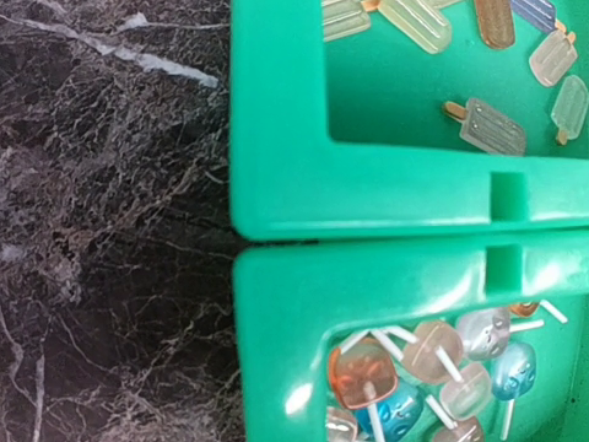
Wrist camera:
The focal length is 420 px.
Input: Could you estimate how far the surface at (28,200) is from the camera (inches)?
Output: 5.2 in or so.
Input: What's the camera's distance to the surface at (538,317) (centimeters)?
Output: 14.7 cm from the camera.
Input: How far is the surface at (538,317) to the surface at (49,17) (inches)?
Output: roughly 9.0 in
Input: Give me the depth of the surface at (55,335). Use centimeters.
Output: 13.4 cm.
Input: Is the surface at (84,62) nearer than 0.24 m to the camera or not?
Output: Yes
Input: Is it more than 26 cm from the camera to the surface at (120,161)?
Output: No
